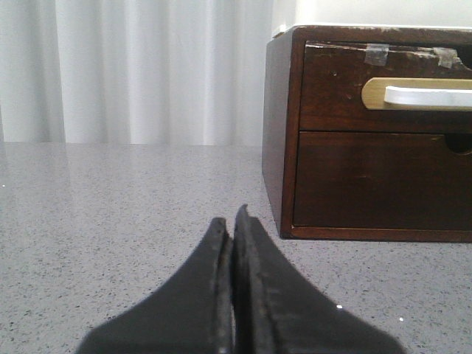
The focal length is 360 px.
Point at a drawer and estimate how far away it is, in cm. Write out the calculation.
Location: (361, 180)
Edge pixels: (382, 229), (384, 133)
Span in the image = √((384 − 382)² + (229 − 133)²) = 96 px
True span ≈ 10.0 cm
Distance = focal length × true span / span in the image = 360 × 10.0 / 96 = 37.5 cm
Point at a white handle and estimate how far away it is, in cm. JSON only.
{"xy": [426, 97], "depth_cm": 30.8}
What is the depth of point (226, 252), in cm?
10.0
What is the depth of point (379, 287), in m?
0.30
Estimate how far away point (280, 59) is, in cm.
40.6
